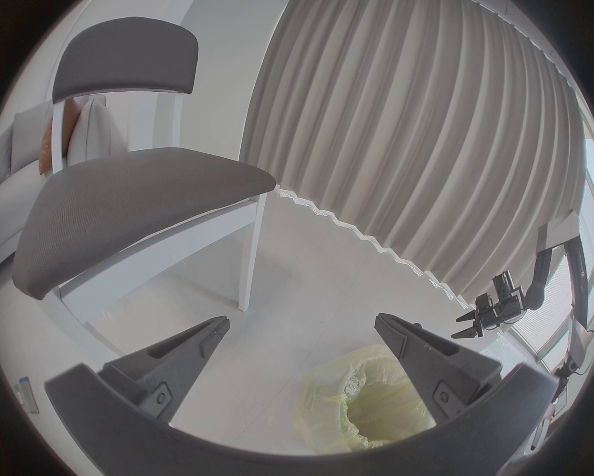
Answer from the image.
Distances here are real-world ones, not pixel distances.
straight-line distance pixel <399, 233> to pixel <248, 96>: 207.5 cm.
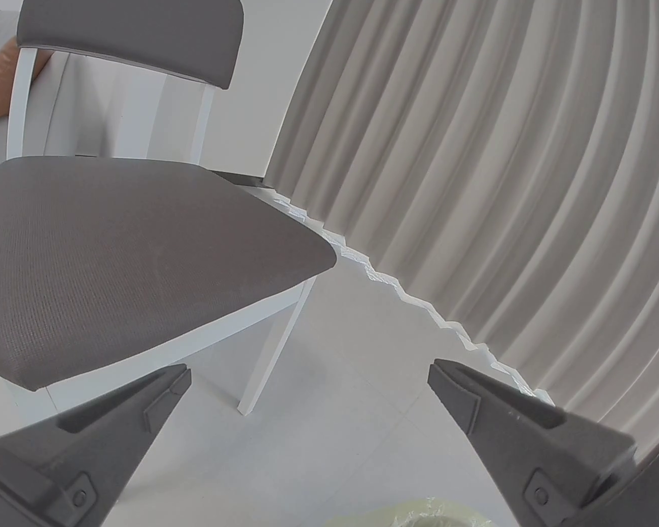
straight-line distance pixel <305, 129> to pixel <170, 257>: 184.6 cm.
